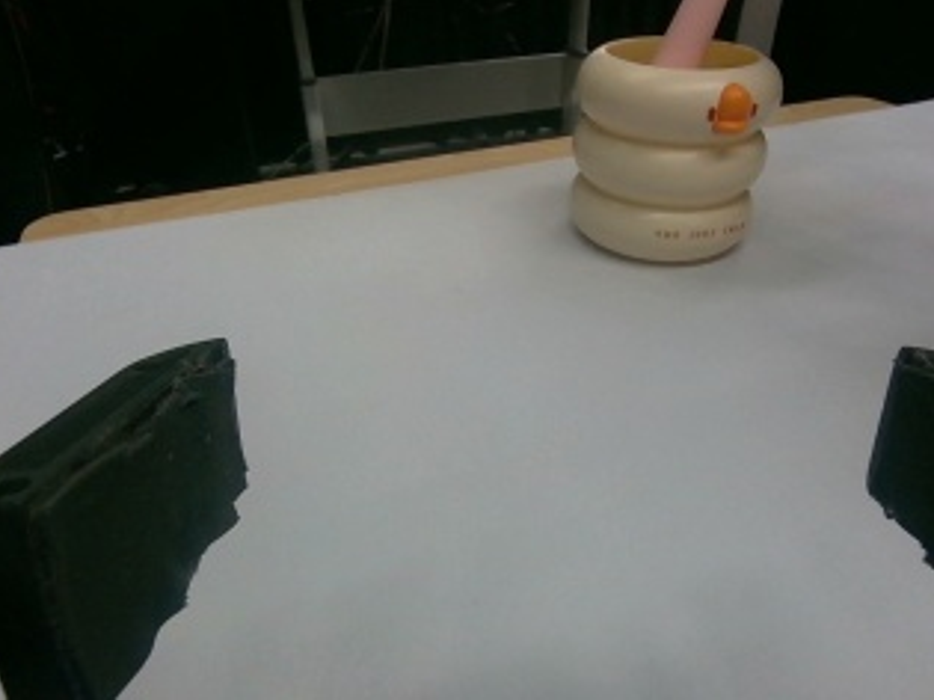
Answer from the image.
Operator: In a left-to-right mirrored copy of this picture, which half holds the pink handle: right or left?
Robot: Left.
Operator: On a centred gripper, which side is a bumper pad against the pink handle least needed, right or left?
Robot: Left.
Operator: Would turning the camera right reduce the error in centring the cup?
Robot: Yes.
